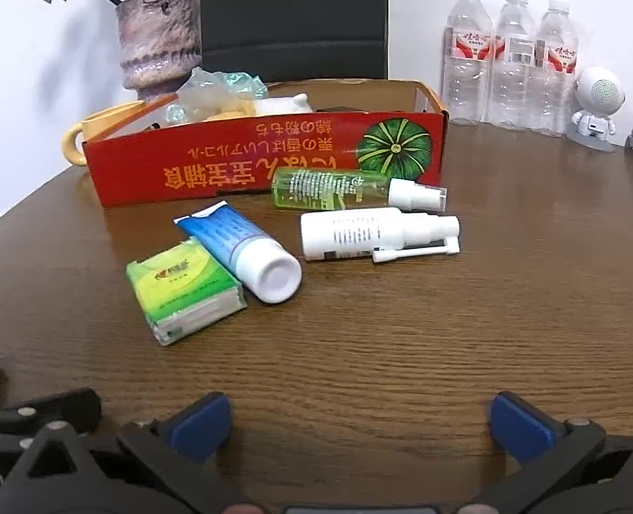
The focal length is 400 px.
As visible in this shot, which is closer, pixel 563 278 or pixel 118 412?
pixel 118 412

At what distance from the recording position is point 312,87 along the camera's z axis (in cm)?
48.5

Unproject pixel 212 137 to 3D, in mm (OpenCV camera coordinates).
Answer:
(-85, -98, 310)

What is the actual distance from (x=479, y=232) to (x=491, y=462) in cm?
17.9

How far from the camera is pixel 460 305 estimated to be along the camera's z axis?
0.656 ft

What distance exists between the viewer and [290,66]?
0.489m

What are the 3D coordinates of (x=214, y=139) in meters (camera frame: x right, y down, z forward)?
(-0.084, -0.097, 0.311)

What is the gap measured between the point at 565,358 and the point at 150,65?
605 mm

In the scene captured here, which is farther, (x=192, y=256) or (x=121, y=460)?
(x=192, y=256)

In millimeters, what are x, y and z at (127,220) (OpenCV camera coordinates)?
(-167, -36, 327)

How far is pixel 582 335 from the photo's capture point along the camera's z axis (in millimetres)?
171

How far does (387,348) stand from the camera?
177 millimetres

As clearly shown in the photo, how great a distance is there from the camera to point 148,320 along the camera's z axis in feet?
0.617

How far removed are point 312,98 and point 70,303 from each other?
38.1 centimetres

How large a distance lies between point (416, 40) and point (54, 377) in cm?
61.0

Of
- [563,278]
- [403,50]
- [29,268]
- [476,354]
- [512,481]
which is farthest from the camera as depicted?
[403,50]

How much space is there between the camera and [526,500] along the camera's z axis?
0.167 ft

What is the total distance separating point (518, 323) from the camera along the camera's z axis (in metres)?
0.183

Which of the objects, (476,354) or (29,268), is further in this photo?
(29,268)

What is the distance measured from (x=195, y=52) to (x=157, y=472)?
625mm

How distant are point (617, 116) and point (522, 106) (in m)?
0.191

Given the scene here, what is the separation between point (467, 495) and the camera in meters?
0.112

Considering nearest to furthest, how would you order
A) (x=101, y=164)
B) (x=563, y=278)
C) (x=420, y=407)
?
(x=420, y=407), (x=563, y=278), (x=101, y=164)
